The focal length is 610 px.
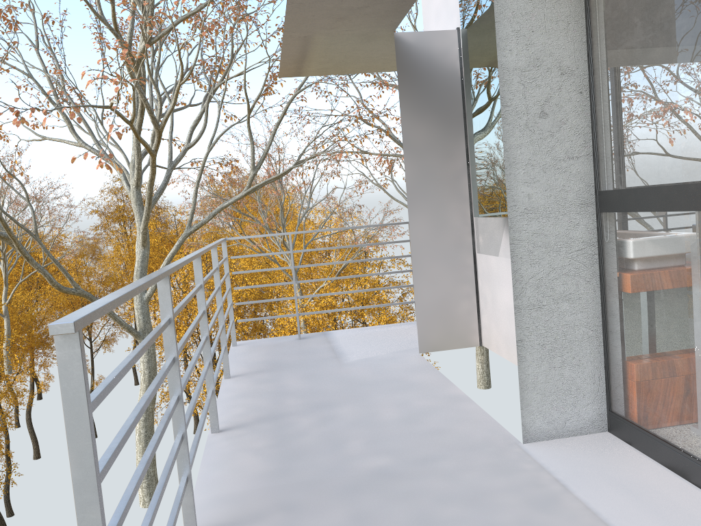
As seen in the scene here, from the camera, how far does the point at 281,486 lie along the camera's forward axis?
2.47m

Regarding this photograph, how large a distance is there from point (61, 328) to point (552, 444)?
2.24 metres

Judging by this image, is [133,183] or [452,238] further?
[133,183]

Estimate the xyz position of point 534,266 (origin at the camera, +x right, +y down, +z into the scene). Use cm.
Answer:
(80, 4, 264)

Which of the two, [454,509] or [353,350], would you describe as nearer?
[454,509]

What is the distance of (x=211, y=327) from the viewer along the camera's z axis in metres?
3.38

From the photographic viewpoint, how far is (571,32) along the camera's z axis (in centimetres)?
260

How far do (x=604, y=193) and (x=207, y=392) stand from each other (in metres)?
2.14

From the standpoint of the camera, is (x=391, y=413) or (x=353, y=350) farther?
(x=353, y=350)

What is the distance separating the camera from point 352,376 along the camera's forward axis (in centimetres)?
401

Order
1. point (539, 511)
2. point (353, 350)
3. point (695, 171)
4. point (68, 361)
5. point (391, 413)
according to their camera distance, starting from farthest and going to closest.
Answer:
point (353, 350) > point (695, 171) > point (391, 413) > point (539, 511) > point (68, 361)

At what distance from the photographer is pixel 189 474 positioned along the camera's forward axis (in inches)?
82.7

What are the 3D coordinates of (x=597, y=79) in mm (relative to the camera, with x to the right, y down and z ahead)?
(1387, -995, 3413)

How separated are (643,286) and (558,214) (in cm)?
46

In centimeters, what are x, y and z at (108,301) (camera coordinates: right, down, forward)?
(-51, 9, 129)

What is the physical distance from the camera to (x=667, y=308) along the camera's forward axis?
2131 mm

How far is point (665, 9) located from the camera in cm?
366

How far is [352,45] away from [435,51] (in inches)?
24.8

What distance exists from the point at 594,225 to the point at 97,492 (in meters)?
2.27

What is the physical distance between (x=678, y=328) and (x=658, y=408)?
354 millimetres

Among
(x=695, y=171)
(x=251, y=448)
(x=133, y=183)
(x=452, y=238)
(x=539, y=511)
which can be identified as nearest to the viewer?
(x=539, y=511)

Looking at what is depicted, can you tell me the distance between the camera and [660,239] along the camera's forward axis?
8.17 feet

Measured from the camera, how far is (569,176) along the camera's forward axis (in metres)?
2.64
